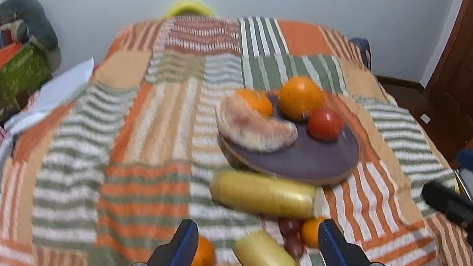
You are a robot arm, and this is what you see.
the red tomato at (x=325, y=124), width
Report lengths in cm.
5.0cm.
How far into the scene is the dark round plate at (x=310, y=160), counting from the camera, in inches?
11.2in.
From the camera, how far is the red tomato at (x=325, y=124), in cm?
29.5cm.
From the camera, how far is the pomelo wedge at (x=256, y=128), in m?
0.264m.
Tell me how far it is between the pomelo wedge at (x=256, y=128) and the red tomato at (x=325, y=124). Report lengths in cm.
9.8cm.
